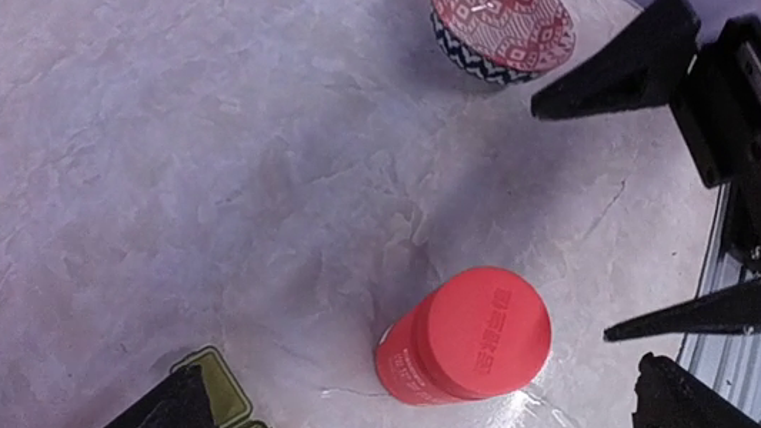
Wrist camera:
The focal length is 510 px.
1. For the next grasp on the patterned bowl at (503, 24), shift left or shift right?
Right, judging by the image.
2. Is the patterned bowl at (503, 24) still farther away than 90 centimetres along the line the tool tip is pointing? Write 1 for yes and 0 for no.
0
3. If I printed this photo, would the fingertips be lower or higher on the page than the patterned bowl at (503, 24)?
The fingertips are lower in the photo.
